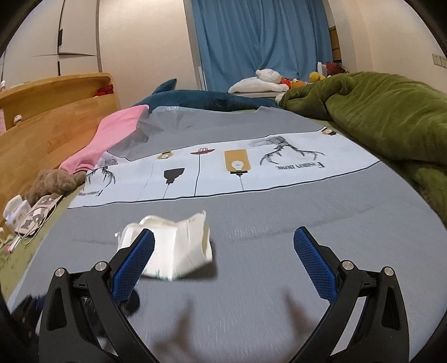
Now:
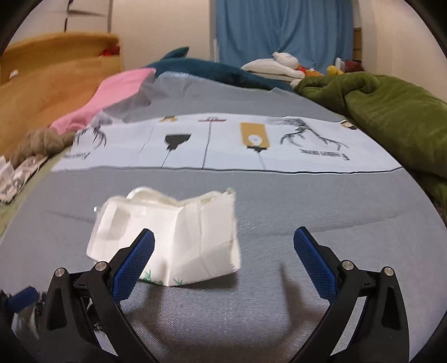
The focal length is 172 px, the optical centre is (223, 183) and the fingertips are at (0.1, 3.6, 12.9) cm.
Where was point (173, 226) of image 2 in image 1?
[173, 241]
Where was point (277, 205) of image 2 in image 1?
[251, 217]
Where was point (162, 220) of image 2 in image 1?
[165, 237]
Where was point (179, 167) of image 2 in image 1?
[176, 197]
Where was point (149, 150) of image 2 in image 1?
[152, 185]
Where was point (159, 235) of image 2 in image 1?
[163, 248]
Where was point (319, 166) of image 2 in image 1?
[293, 179]
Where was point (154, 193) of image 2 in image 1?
[158, 219]
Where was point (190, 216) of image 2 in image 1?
[182, 231]
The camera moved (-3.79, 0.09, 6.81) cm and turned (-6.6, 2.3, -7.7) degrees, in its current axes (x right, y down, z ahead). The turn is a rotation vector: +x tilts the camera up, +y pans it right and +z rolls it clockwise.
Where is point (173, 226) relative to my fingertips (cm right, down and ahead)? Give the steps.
In image 1: (173, 241)
Lens distortion: too large to triangulate
Depth by eye ≈ 15.7 cm
Right of the camera ≈ -4.8 cm
Down from the camera ≈ 4.1 cm
From the fingertips = (right, down, depth) - fingertips = (-4.8, 4.1, 15.7) - (0.1, 3.6, 12.9) = (-4.9, 0.5, 2.8) cm
Is that point where the fingertips would close? no
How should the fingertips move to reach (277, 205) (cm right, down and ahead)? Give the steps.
In image 1: (251, 217)
Lens distortion: small
Corrected for the turn = (251, 217) rotated by (6.6, -2.3, 7.7) degrees = (240, 200)
Disparity in x = 240 - 277 = -37 px
Pixels from centre = 240 - 223 = 17 px
Depth = (focal length · move right - pixels from centre · move ahead) / disparity = (172 · (-3.79) - 17 · 6.81) / (-37) = (-651.88 - 115.77) / (-37) = -767.65 / (-37) = 20.7 cm
Right of the camera ≈ 6.7 cm
Down from the camera ≈ 2.8 cm
From the fingertips = (right, down, depth) - fingertips = (6.7, 2.8, 20.7) - (0.1, 3.6, 12.9) = (6.6, -0.8, 7.8) cm
Is that point where the fingertips would close? no
